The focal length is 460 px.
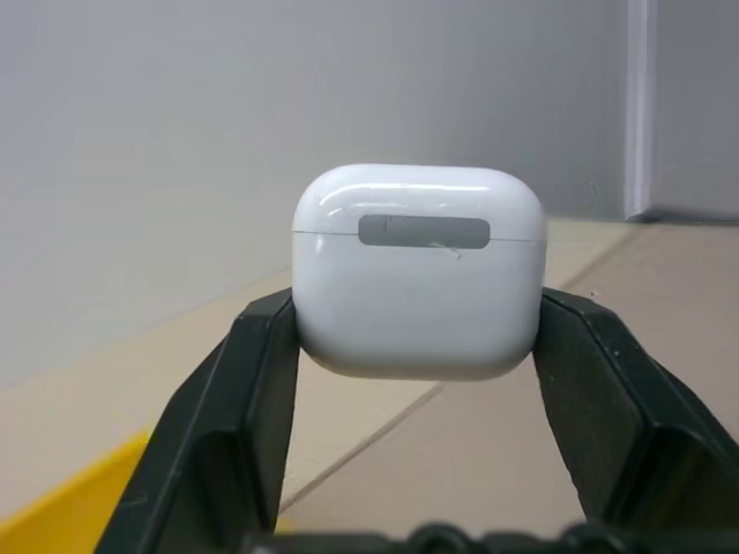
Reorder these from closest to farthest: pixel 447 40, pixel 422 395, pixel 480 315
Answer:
pixel 480 315, pixel 422 395, pixel 447 40

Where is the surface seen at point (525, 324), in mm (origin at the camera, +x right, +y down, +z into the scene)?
(30, 9, 85)

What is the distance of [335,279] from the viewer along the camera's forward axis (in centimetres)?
8.3

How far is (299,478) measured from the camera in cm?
30.4

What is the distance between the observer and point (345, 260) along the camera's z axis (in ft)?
0.273

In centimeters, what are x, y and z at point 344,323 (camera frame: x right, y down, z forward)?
(-0.4, 0.8, 8.4)

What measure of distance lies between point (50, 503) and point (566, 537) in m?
0.254

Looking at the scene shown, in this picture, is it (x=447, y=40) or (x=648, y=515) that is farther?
(x=447, y=40)

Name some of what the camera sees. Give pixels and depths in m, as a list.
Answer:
- white case (417, 271): 0.084 m

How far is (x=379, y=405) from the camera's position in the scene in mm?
367

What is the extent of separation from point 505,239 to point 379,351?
0.103ft

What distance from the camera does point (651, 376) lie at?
0.209 ft

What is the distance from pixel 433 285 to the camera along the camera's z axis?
8.4 centimetres

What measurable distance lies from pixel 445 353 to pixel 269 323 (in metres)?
0.033

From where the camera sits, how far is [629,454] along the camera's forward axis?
6.2cm

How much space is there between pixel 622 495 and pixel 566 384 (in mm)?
20

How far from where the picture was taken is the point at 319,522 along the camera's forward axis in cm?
26.7

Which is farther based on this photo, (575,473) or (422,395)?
(422,395)
